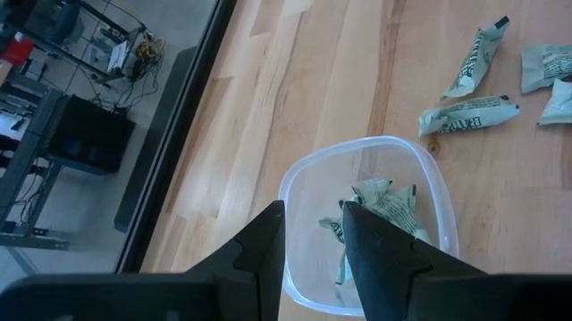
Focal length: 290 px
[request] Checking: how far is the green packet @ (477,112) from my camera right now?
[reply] 17 centimetres
